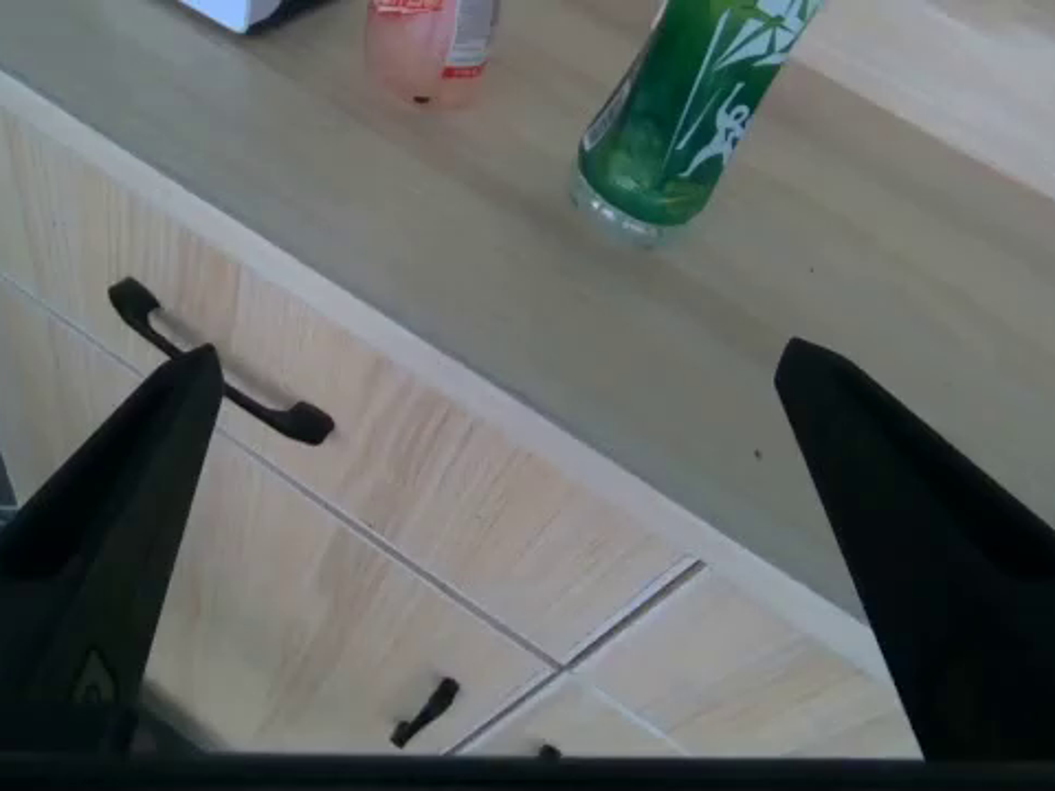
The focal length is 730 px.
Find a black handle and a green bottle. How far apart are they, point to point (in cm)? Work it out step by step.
Black handle: at (302, 420), depth ~ 35.0 cm
Green bottle: at (667, 128), depth ~ 31.1 cm
Gap across the image ~ 20.9 cm
Depth gap = 35.0 - 31.1 = 3.9 cm
Straight-line distance = sqrt(gap across the image**2 + depth gap**2) = sqrt(20.9**2 + 3.9**2) = 21.3 cm
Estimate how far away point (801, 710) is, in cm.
33.1
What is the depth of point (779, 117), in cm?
47.6
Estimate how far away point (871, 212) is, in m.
0.443
